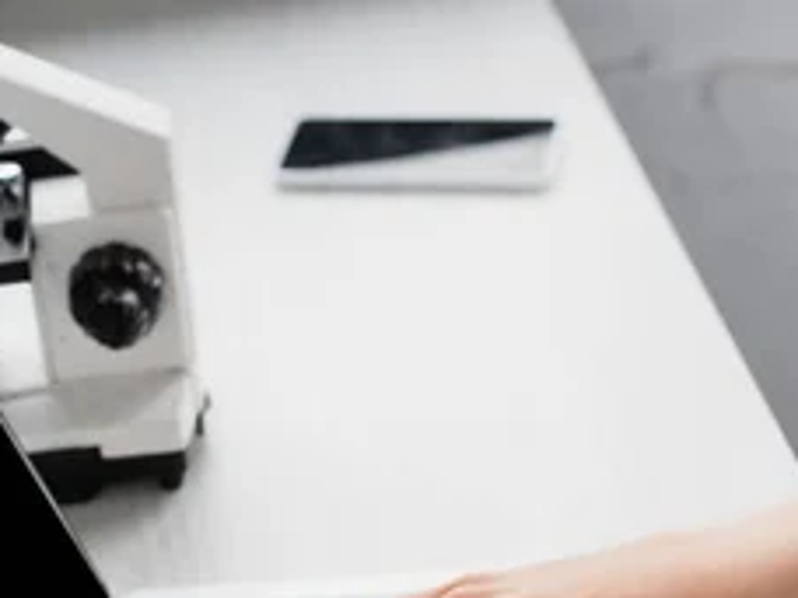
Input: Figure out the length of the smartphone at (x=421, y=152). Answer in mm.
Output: 137 millimetres
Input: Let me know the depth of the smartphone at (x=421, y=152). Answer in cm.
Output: 163.6 centimetres
